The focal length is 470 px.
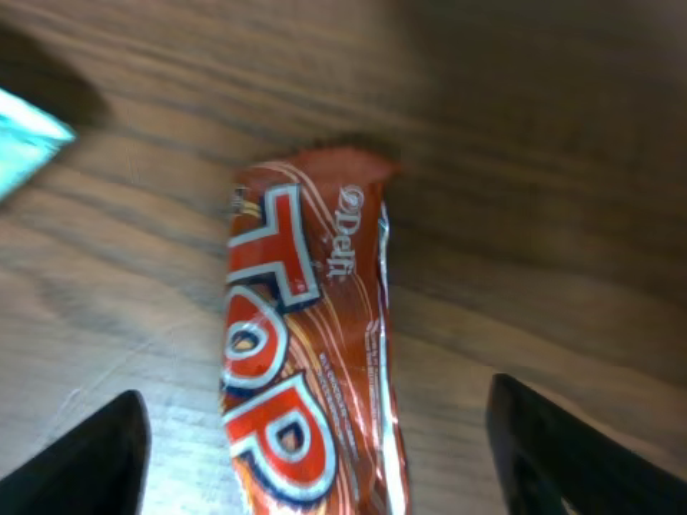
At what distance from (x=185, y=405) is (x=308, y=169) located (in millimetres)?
83

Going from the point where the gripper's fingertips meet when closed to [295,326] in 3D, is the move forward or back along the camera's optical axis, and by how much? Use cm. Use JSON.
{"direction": "forward", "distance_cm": 3.0}

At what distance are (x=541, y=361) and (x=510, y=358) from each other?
11 mm

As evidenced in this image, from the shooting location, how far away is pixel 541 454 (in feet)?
0.25

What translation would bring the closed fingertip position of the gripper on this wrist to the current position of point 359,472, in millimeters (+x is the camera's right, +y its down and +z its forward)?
(13, 27, 38)

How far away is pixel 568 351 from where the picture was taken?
0.16 metres

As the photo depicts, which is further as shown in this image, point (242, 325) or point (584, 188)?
point (584, 188)

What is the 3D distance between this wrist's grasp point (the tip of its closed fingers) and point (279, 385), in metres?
0.03

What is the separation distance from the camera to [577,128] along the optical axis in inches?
6.28

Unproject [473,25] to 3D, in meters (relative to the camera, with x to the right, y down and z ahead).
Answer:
(0.042, -0.077, 0.156)

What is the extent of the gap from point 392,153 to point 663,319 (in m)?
0.11

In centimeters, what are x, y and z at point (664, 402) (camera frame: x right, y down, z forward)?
(10.6, 4.8, 16.2)

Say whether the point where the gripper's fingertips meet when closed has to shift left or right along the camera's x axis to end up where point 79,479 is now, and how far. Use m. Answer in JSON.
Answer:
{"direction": "left", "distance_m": 0.032}

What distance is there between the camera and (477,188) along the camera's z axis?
0.15 m

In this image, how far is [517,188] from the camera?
157 mm

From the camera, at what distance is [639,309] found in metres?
0.16

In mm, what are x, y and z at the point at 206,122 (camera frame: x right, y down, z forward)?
(-44, -43, 145)

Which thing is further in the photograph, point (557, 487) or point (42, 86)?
point (42, 86)

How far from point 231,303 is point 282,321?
1.5 cm

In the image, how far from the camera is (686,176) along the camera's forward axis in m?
0.16

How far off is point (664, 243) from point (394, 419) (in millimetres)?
108

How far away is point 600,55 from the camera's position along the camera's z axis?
161 mm

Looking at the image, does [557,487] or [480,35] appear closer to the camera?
[557,487]

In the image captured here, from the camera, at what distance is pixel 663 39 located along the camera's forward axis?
164mm

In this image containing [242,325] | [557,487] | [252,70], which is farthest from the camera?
[252,70]

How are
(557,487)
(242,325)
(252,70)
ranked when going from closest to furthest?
(557,487) → (242,325) → (252,70)

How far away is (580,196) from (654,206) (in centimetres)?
2.6
